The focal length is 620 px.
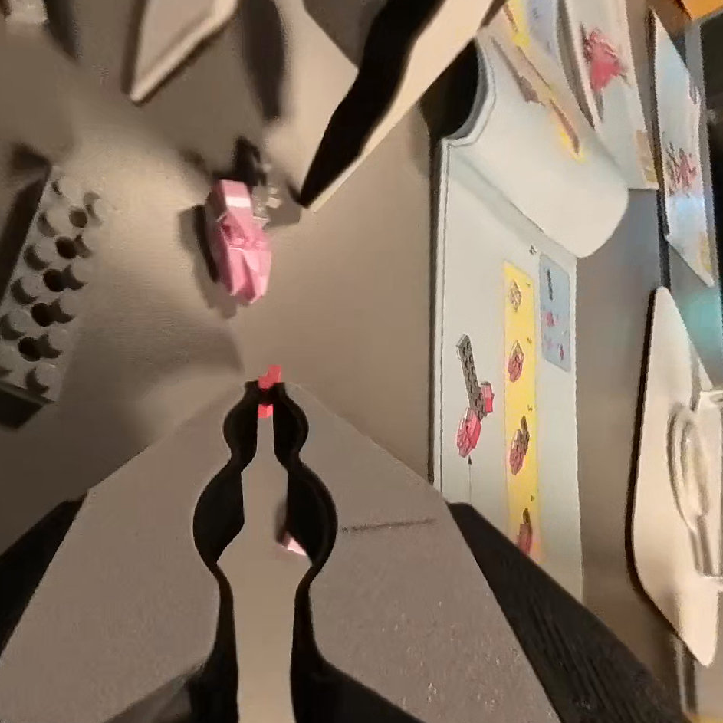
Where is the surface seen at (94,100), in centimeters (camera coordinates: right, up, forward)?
(-6.5, 6.0, 14.7)

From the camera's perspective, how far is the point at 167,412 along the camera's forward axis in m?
0.144

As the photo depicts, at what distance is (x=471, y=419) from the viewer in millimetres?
254

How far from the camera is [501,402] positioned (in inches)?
10.82

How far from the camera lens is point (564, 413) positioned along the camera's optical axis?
12.72 inches

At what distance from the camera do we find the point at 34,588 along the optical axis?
0.236ft

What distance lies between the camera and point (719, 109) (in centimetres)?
370.9

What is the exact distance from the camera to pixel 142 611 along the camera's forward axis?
0.071 meters

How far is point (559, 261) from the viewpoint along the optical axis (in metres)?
0.348

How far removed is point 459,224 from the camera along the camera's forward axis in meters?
0.273
